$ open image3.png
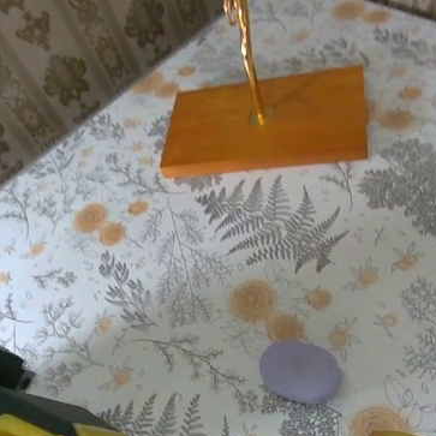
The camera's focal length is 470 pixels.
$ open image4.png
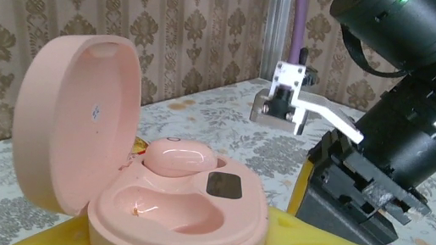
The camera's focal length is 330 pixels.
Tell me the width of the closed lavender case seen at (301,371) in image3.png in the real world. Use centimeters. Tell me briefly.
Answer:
5.9 cm
